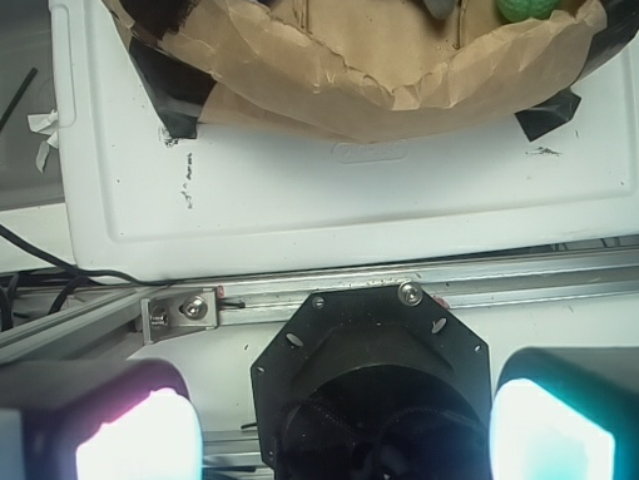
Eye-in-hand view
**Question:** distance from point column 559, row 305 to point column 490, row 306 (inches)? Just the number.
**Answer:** 1.9

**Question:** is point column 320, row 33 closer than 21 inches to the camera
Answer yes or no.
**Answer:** Yes.

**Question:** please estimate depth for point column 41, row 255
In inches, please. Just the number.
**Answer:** 11.7

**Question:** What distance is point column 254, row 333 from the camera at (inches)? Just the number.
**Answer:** 11.2

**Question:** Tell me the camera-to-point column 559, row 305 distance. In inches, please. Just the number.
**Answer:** 10.6

